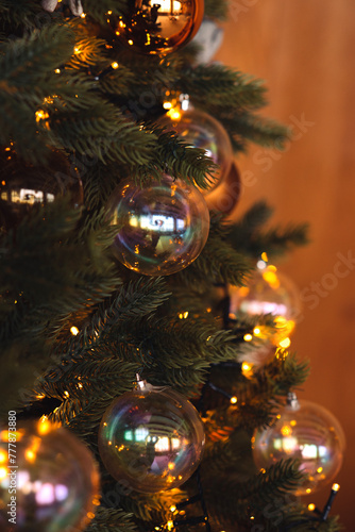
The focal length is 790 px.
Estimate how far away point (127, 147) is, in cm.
57.4
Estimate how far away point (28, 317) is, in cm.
53.3
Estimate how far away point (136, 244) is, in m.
0.611
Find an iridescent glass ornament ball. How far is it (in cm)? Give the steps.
Pixel: (151, 438)
Endpoints: (148, 492), (154, 386)
Span in pixels = sqrt((154 - 148)^2 + (492 - 386)^2) = 106 px
True span: about 8.0 cm
Depth = focal length * true span / span in pixels = 790 * 8.0 / 106 = 59.6 cm
